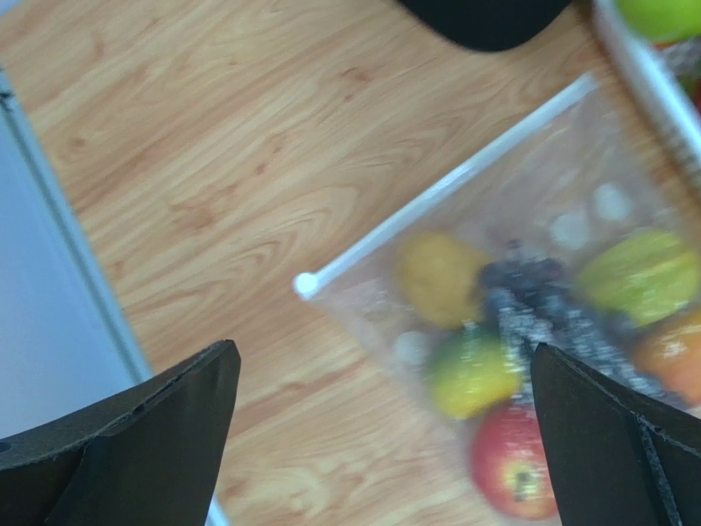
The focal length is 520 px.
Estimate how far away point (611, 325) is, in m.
0.363
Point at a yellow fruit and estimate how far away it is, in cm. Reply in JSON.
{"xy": [442, 262], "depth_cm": 40.5}
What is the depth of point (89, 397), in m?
0.469
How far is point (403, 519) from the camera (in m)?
0.429
